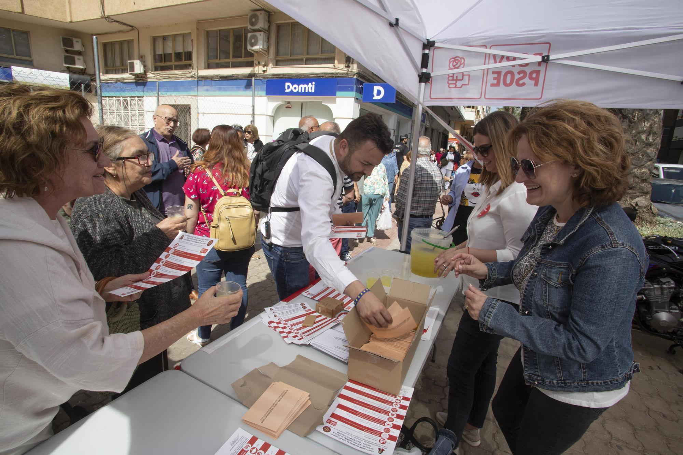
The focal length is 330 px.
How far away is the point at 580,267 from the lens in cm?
109

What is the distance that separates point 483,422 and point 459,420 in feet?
1.22

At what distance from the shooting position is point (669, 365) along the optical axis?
3.27m

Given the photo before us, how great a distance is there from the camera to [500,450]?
2168 millimetres

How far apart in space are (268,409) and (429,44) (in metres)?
2.94

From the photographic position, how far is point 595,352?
1.06 metres

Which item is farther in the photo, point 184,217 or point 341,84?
point 341,84

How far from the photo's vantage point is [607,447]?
2275 millimetres

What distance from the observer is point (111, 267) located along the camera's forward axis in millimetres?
1589

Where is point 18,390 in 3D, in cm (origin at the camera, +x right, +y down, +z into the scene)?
(-87, 44, 89)

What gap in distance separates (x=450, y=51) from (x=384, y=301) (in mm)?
2337

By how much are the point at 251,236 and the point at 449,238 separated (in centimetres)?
150

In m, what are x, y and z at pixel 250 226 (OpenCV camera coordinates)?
(-0.71, -0.01, 2.57)

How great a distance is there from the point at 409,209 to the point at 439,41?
1555mm

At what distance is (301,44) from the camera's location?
1055 cm

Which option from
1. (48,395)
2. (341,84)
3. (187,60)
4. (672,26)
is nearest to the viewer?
(48,395)

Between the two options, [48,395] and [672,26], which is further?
[672,26]

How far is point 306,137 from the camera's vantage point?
241 cm

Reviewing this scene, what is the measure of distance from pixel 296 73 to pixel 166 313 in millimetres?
10045

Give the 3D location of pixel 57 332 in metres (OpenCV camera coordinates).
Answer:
(-0.71, 0.26, 0.82)

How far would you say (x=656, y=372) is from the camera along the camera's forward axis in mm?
3148

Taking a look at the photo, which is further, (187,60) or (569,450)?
(187,60)

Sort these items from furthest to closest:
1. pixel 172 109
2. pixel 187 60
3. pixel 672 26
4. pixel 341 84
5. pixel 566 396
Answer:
pixel 187 60
pixel 341 84
pixel 172 109
pixel 672 26
pixel 566 396
